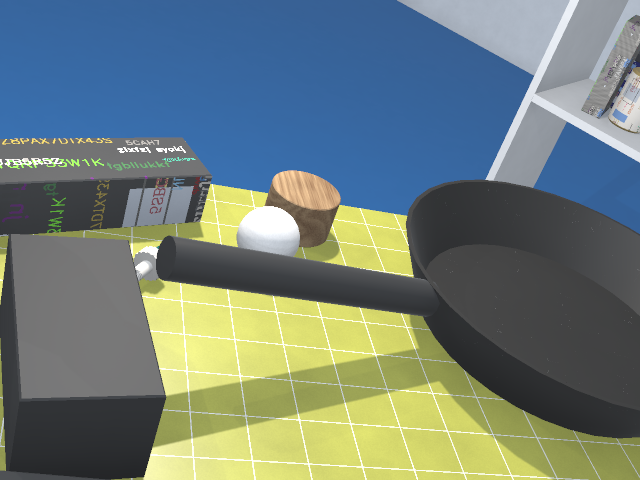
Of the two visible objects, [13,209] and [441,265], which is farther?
[441,265]

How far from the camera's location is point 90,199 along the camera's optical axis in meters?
0.497

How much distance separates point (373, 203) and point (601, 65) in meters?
1.813

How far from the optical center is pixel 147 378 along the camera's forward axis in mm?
351

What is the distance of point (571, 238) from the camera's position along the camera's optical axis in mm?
649

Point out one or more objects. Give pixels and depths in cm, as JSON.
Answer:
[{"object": "cylinder", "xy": [306, 204], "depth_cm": 55.2}, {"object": "box", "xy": [76, 359], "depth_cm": 34.8}]

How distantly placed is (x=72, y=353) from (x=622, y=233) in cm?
44.7

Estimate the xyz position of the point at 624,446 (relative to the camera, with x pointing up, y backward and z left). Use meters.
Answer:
(-0.122, -0.495, -0.180)

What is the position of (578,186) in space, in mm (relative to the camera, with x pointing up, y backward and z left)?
(191, -2980, -921)

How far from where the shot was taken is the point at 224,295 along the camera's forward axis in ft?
1.636

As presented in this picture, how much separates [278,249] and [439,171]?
7.463 ft

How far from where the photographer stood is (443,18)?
4.133 meters

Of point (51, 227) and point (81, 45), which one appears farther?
point (81, 45)

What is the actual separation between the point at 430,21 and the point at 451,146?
1.424 meters

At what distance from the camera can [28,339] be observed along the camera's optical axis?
1.146 ft

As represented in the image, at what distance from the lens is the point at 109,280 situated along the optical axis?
396mm

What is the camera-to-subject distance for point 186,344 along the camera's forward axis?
45.4 centimetres
